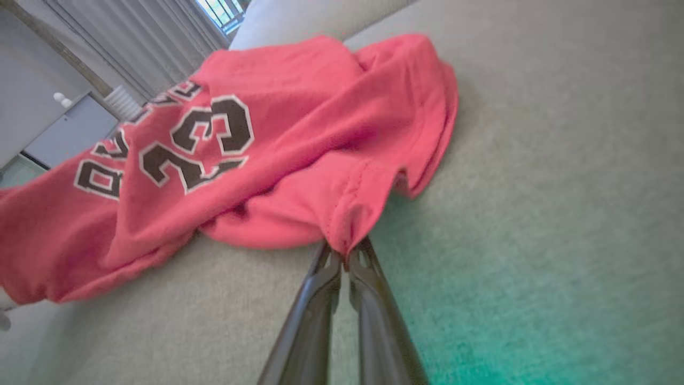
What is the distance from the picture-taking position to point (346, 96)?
149mm

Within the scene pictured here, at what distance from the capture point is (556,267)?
85 millimetres

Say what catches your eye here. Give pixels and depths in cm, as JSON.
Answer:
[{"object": "garment", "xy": [224, 155], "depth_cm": 20.1}]

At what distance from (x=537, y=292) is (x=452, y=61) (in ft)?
0.50

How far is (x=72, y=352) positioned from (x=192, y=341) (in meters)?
0.12

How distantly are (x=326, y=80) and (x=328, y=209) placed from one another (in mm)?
122

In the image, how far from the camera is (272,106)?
188mm

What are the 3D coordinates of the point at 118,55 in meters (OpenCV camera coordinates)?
(-2.546, -1.804, 2.871)

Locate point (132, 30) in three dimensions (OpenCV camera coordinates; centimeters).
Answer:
(-230.5, -200.7, 275.8)

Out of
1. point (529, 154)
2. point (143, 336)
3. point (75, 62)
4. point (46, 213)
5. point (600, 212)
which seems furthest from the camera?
point (75, 62)

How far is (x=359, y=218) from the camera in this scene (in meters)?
0.09

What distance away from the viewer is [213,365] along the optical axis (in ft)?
0.38

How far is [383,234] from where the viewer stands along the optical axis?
0.12 metres

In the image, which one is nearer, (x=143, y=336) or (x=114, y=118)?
(x=143, y=336)

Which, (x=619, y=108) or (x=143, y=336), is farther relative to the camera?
(x=143, y=336)

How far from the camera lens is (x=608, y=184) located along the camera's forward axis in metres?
0.09

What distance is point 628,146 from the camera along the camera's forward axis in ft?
0.31

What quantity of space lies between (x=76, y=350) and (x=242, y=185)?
16.1 centimetres
